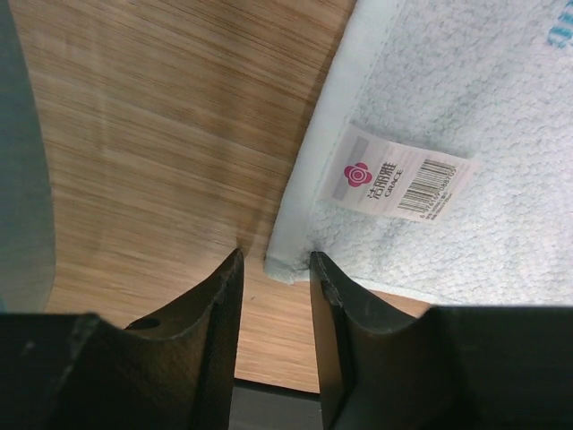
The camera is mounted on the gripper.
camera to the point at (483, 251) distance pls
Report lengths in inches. 6.0
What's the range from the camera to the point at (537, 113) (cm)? 11.8
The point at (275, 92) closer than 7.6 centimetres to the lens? no
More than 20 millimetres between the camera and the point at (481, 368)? yes
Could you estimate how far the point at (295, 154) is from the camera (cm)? 12.5
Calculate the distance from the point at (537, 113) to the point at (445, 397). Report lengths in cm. 11.8
